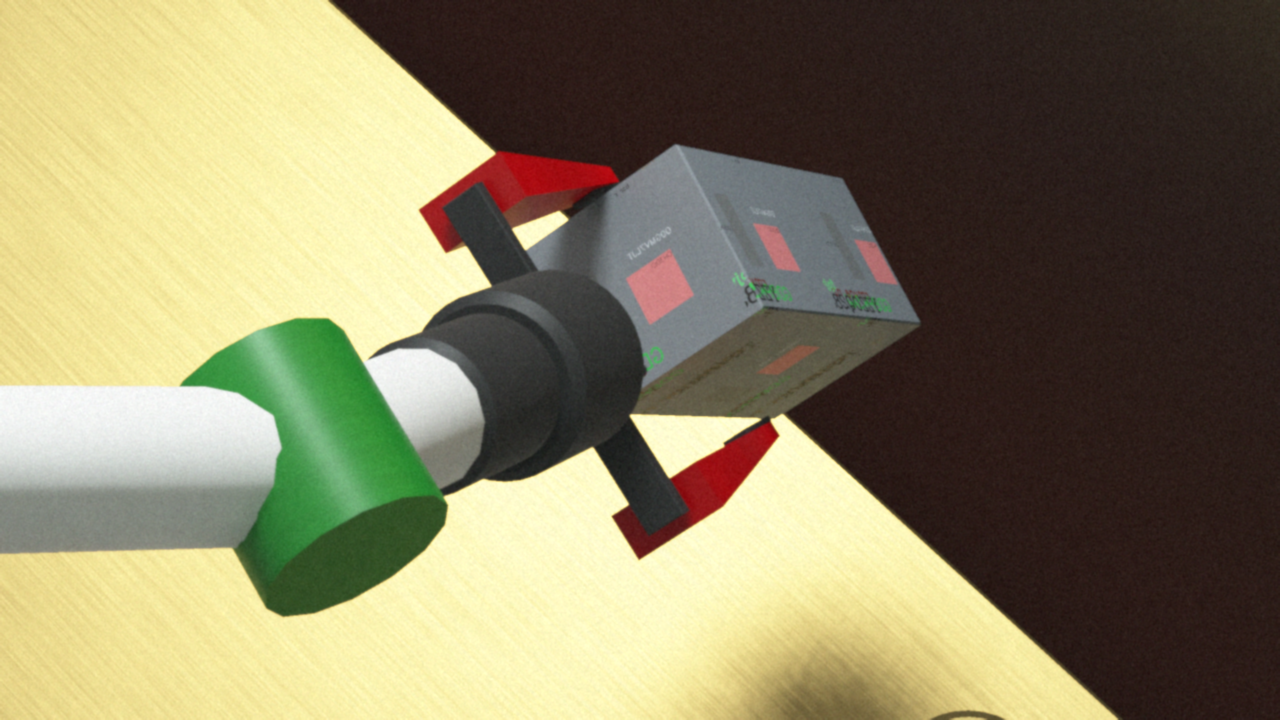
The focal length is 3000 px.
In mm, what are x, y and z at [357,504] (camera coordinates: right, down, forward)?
(-73, 37, 773)

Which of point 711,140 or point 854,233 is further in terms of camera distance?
point 711,140

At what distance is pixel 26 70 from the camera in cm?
146.8

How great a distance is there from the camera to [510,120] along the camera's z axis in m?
2.15

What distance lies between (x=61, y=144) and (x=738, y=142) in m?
0.48

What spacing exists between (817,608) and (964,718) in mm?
160

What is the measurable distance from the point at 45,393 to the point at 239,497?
0.06 m

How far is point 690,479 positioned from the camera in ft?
3.18

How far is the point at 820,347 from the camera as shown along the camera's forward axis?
3.669ft

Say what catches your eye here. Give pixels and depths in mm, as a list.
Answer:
- box (735,281): 1039 mm

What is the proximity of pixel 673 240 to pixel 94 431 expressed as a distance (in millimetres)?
337

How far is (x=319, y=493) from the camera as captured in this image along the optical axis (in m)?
0.78

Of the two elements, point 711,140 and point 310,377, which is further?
point 711,140

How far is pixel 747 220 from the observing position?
106.6 cm

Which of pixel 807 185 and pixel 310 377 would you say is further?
pixel 807 185

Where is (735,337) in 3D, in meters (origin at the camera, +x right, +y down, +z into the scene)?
(0.033, -0.008, 1.052)

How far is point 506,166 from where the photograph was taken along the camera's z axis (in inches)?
38.34

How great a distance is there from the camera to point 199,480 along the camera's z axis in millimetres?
768
